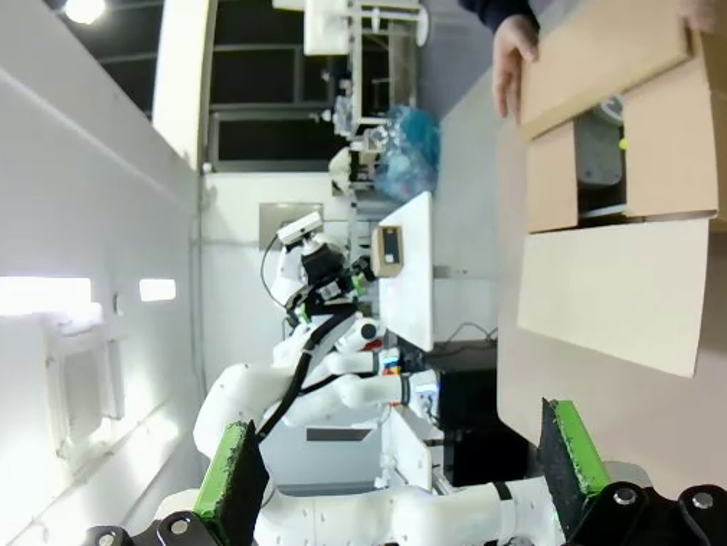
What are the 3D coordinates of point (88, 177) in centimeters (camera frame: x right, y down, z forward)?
(-157.9, -56.1, 269.5)

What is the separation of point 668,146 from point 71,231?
2.797m

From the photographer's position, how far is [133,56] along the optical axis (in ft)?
13.758

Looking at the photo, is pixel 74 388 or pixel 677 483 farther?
pixel 74 388

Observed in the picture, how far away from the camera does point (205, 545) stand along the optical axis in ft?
0.310

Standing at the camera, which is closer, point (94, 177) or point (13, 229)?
point (13, 229)

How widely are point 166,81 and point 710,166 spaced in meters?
4.727

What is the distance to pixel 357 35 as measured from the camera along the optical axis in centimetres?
416.3

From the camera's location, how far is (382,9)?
4.166 meters

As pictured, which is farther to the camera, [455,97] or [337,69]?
[337,69]

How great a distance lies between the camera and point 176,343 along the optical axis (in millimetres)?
4368

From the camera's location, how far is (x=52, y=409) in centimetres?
217.2

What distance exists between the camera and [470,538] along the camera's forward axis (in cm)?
82.5

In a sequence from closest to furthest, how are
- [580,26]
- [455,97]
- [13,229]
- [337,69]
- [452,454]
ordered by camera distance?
[580,26]
[13,229]
[452,454]
[455,97]
[337,69]

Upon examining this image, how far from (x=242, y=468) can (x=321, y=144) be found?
5091 mm

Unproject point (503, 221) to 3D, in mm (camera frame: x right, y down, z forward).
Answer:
(280, -106, 1023)

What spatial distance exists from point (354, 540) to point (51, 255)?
219.8cm

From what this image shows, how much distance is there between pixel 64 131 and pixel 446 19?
2.872 metres

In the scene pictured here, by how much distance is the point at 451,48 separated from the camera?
3687mm

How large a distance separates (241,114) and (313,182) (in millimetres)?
978

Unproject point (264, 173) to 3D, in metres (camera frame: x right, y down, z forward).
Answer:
(-0.978, -0.982, 5.034)

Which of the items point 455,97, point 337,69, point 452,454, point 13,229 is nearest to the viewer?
point 13,229

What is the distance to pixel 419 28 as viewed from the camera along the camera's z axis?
4.353m
